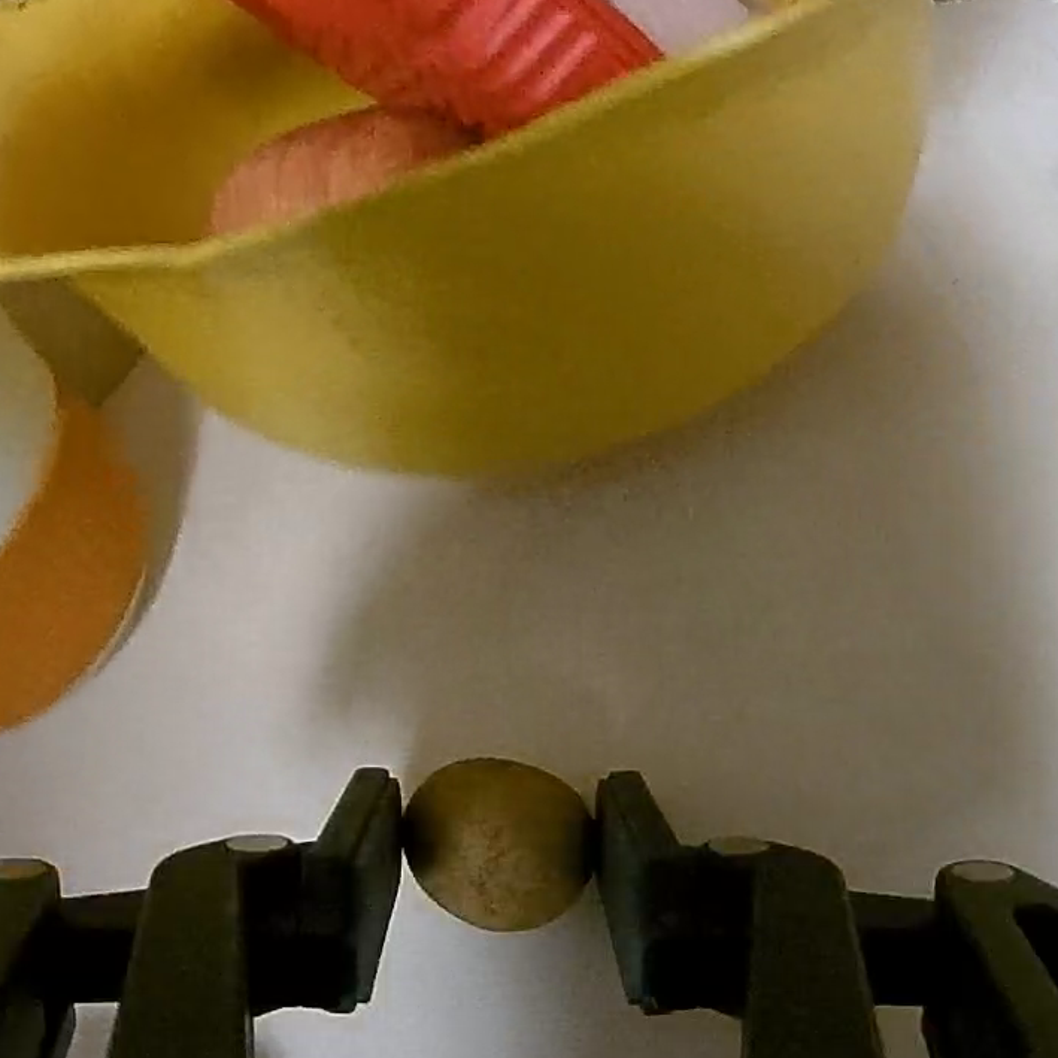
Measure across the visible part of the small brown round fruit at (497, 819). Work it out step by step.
Physical size: about 2.3 cm
Edges: (497, 758), (497, 933)
Size in the image = 933 - 758 = 175 px
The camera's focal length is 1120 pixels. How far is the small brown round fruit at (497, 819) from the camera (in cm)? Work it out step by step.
Depth = focal length * physical size / size in the image = 1120 * 2.3 / 175 = 14.7 cm
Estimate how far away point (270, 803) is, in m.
0.195
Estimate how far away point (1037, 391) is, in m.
0.192
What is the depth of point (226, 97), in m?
0.249
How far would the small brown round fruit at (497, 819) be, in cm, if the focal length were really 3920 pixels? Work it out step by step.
Depth = focal length * physical size / size in the image = 3920 * 2.3 / 175 = 51.5 cm
